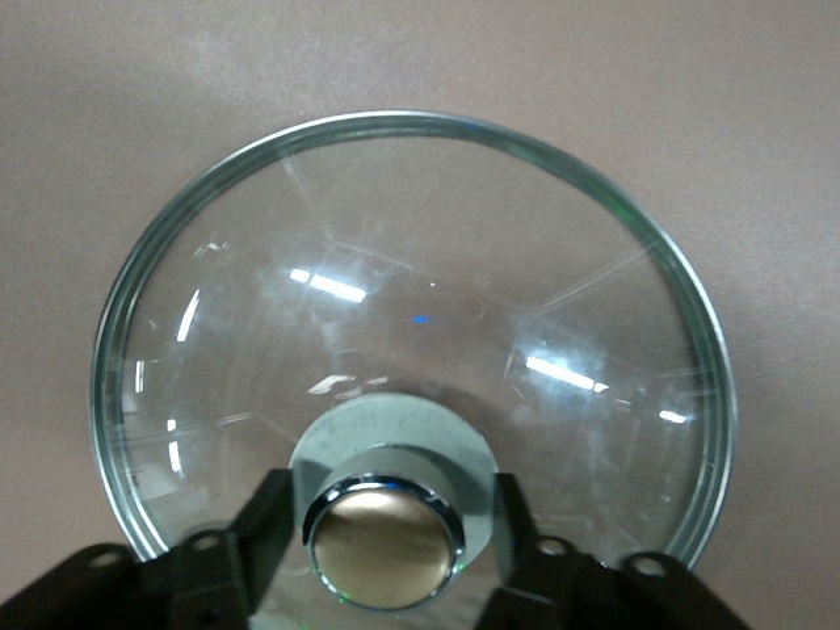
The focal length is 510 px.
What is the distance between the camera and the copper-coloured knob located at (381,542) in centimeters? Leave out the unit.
13.9
